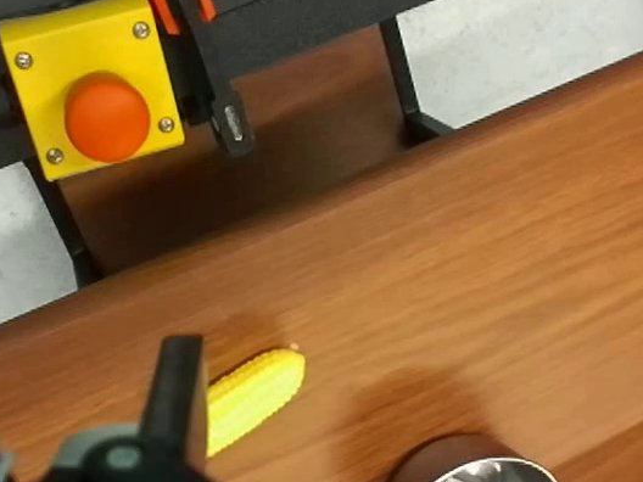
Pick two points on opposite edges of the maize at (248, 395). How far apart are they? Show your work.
Real size ≈ 3.6 cm
Edge pixels: (231, 370), (266, 420)
Size in pixels = sqrt((266 - 231)^2 + (420 - 370)^2) = 61 px
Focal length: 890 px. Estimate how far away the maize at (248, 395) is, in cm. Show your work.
Distance from the camera = focal length * real size / size in pixels = 890 * 3.6 / 61 = 52.5 cm
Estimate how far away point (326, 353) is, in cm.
55.0
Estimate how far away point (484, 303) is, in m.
0.578
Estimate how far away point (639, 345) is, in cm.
64.1
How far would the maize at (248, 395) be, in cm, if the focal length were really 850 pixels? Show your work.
Distance from the camera = focal length * real size / size in pixels = 850 * 3.6 / 61 = 50.2 cm
